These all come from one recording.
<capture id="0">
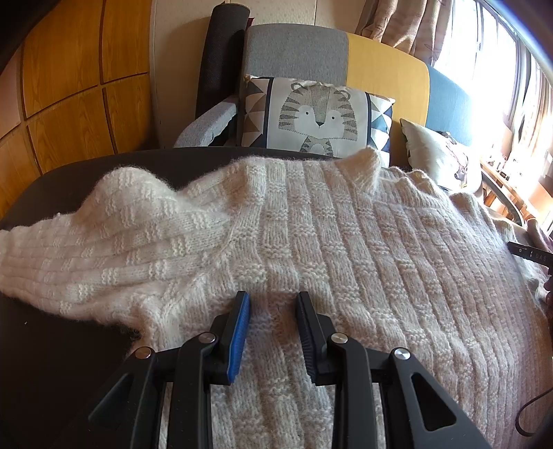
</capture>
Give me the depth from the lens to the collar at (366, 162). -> It's about 195 mm away.
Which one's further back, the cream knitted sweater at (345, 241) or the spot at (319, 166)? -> the spot at (319, 166)
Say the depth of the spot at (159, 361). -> Maybe 64 mm.
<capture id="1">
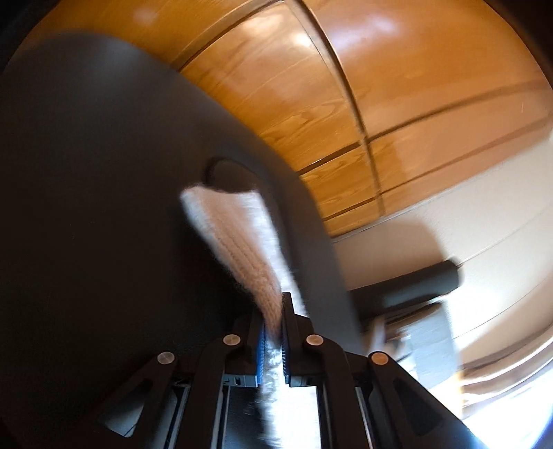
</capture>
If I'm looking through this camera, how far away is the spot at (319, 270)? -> Approximately 293 mm.
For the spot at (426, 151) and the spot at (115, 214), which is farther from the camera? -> The spot at (426, 151), it's more distant.
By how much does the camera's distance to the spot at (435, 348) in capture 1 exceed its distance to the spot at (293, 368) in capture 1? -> About 585 mm further away.
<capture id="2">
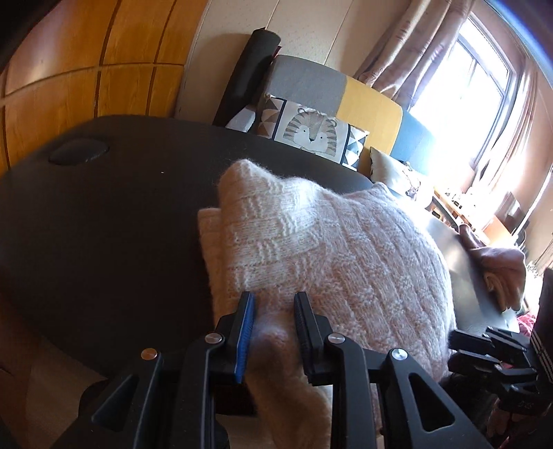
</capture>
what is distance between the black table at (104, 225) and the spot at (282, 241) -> Around 196 mm, point to point.
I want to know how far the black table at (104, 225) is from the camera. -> I'd estimate 182 mm.
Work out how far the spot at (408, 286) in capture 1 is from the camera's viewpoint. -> 825 mm, roughly.
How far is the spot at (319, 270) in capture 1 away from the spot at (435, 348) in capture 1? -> Around 898 mm, point to point.
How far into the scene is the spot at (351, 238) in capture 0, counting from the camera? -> About 153 mm from the camera.
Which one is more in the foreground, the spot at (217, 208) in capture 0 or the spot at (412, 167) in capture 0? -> The spot at (217, 208) in capture 0 is closest.
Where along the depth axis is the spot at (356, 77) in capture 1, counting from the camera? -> Roughly 284 mm.
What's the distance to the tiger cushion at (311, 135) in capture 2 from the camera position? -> 860 mm from the camera.
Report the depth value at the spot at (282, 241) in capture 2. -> I'd estimate 156 mm.
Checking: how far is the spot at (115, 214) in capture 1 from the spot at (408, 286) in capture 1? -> Somewhere around 1059 mm.
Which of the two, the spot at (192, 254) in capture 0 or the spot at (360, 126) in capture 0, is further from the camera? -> The spot at (360, 126) in capture 0 is deeper.
